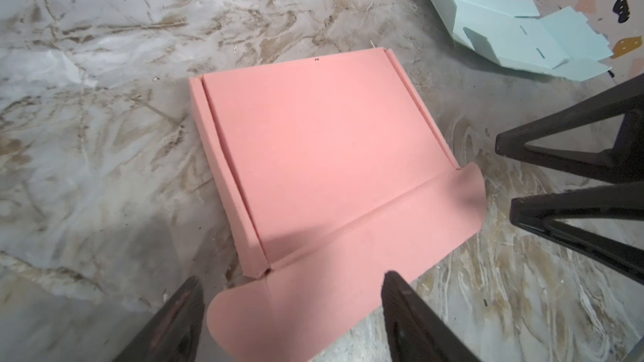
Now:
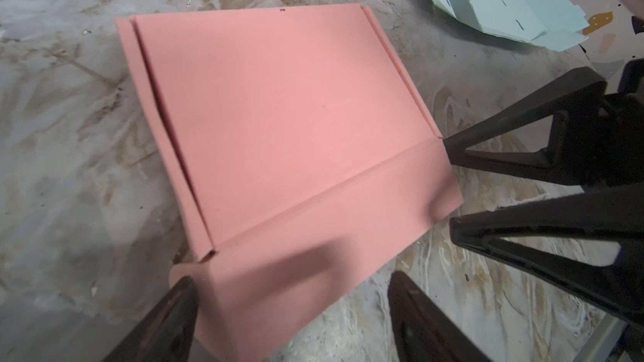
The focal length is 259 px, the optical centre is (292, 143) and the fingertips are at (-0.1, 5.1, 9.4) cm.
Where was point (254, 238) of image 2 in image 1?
[301, 258]
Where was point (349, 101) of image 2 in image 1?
[376, 139]
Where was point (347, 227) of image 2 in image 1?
[374, 253]
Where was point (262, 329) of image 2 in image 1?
[305, 338]
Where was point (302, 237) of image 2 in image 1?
[339, 258]
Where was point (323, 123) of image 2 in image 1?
[354, 160]
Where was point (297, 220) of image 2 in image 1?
[335, 243]
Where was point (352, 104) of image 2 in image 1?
[379, 142]
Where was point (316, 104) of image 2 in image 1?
[347, 144]
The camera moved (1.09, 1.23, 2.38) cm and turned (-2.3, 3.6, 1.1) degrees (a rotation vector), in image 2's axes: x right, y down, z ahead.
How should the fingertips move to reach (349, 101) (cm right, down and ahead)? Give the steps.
Match in image 1: (376, 139)
Lens distortion: small
With the camera's turn undone = (376, 139) rotated by (2.3, -3.6, -1.1) degrees = (358, 127)
Shift in y = 127 − 101 = 26 px
Pixels from centre = 127 − 143 = -16 px
Depth = (focal length × move down − pixels from centre × move ahead) ÷ shift = (259 × 1.23 − (-16) × 2.38) ÷ 26 = (318.57 − (-38.08)) ÷ 26 = 356.65 ÷ 26 = 13.7 cm
Right of the camera = (x − centre x) × depth ÷ focal length = (349 − 292) × 13.7 ÷ 259 = 3.0 cm
Down from the camera = (y − centre y) × depth ÷ focal length = (101 − 143) × 13.7 ÷ 259 = -2.2 cm
Offset = (right, down, depth) − fingertips = (3.0, -2.2, 13.7) − (-0.1, 5.1, 9.4) = (3.1, -7.3, 4.3) cm
If I closed now, would that point be between the fingertips? no
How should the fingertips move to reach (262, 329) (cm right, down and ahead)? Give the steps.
Match in image 1: (305, 338)
Lens distortion: small
With the camera's turn undone = (305, 338) rotated by (2.3, -3.6, -1.1) degrees = (292, 322)
Shift in x = 292 − 262 = 30 px
Pixels from centre = 292 − 292 = 0 px
Depth = (focal length × move right − pixels from centre × move ahead) ÷ shift = (259 × 1.09 − 0 × 2.38) ÷ 30 = (282.31 − 0) ÷ 30 = 282.31 ÷ 30 = 9.4 cm
Right of the camera ≈ -1.1 cm
Down from the camera ≈ 6.3 cm
Offset = (right, down, depth) − fingertips = (-1.1, 6.3, 9.4) − (-0.1, 5.1, 9.4) = (-1.0, 1.2, 0.0) cm
If I closed now, would that point be between the fingertips? maybe
